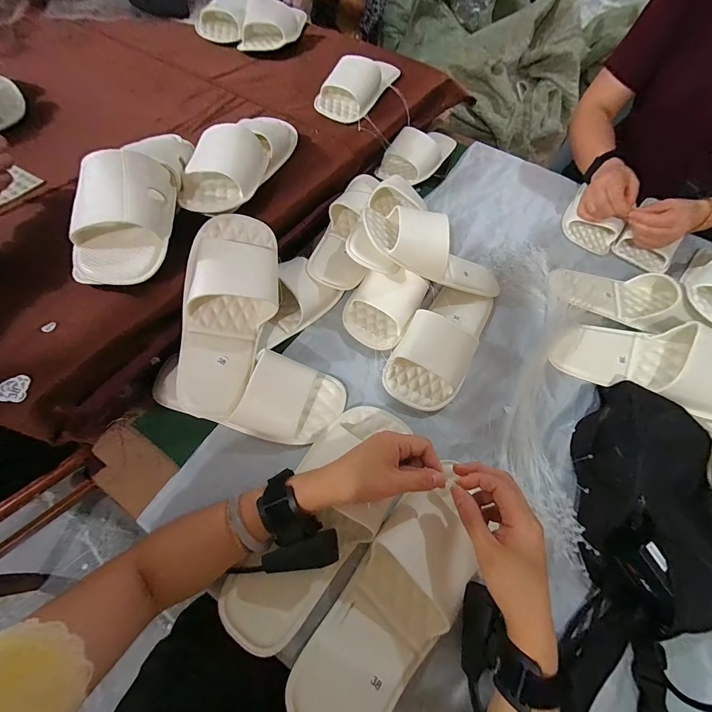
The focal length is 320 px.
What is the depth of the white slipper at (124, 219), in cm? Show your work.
Opposite edges: (146, 138), (106, 286)
Physical span parallel to the image plane ~ 18.2 cm
Span in pixels = sqrt((146 - 106)**2 + (286 - 138)**2) = 153 px
Depth = focal length * physical span / span in pixels = 320 * 18.2 / 153 = 38.1 cm
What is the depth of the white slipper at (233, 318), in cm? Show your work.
Opposite edges: (238, 214), (220, 422)
Physical span parallel to the image plane ~ 26.5 cm
Span in pixels = sqrt((238 - 220)**2 + (422 - 214)**2) = 209 px
Depth = focal length * physical span / span in pixels = 320 * 26.5 / 209 = 40.6 cm
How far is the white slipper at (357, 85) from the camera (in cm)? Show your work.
Opposite edges: (375, 60), (330, 120)
Physical span parallel to the image plane ~ 14.1 cm
Span in pixels = sqrt((375 - 330)**2 + (120 - 60)**2) = 75 px
Depth = focal length * physical span / span in pixels = 320 * 14.1 / 75 = 60.2 cm
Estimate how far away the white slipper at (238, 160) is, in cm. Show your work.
Opposite edges: (277, 118), (186, 210)
Physical span parallel to the image plane ~ 18.3 cm
Span in pixels = sqrt((277 - 186)**2 + (210 - 118)**2) = 129 px
Depth = focal length * physical span / span in pixels = 320 * 18.3 / 129 = 45.4 cm
